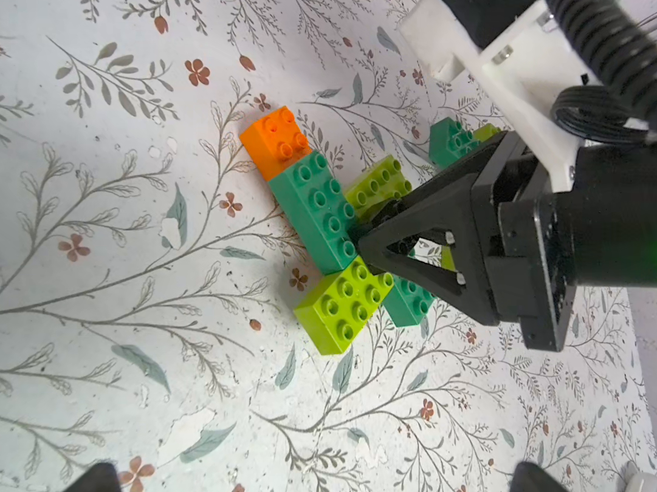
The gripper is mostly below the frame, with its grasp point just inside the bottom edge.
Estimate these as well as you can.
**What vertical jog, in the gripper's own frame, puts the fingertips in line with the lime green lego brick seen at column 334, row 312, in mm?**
35 millimeters down

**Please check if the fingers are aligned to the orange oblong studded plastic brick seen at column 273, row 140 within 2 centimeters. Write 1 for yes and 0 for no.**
0

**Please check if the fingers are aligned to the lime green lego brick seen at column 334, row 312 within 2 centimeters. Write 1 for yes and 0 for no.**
0

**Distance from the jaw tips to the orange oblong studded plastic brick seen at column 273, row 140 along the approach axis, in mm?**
174 millimeters

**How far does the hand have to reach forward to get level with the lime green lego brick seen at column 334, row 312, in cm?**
11.6 centimeters

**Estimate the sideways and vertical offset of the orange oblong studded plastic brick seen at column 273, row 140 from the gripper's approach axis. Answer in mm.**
27 millimeters left / 36 millimeters up

